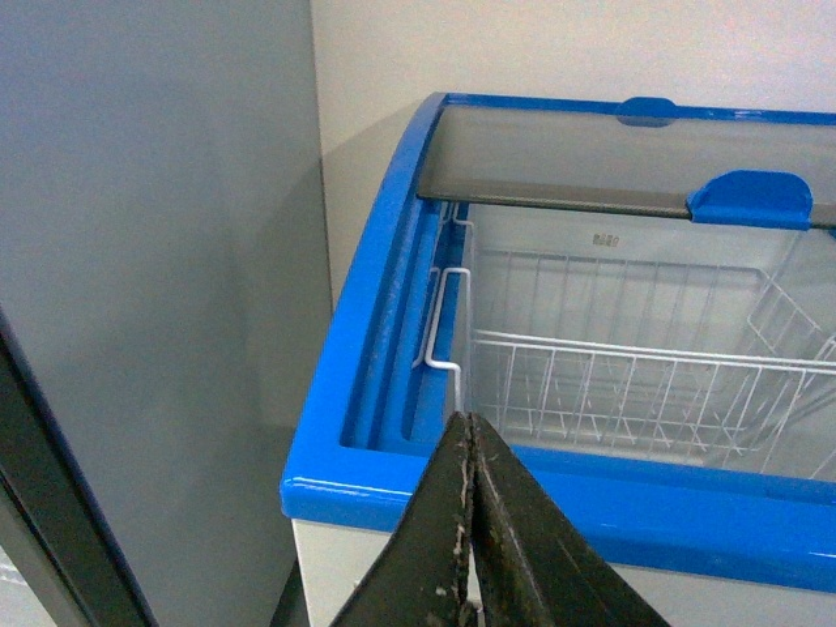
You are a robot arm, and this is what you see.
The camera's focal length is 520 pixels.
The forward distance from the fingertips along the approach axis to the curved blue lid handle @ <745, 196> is 29 centimetres.
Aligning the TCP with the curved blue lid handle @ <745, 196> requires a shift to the right.
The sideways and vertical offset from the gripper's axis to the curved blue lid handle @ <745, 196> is 23 centimetres right and 4 centimetres down.
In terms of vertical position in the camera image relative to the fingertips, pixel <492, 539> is further down.
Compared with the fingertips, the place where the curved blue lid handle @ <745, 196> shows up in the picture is higher.
